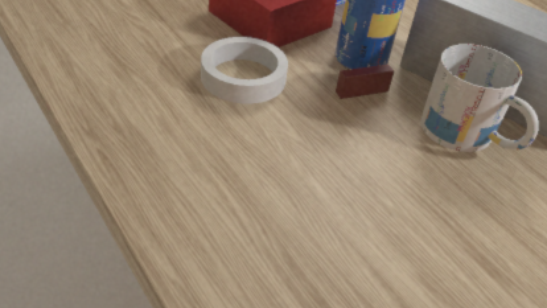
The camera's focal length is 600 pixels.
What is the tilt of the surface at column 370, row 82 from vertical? about 0 degrees
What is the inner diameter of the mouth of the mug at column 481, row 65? about 7.8 centimeters
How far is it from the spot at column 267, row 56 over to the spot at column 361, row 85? about 11.6 centimeters
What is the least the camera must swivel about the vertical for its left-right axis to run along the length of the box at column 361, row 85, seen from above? about 21 degrees
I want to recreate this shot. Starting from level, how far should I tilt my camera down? about 41 degrees
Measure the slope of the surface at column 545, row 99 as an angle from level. about 90 degrees
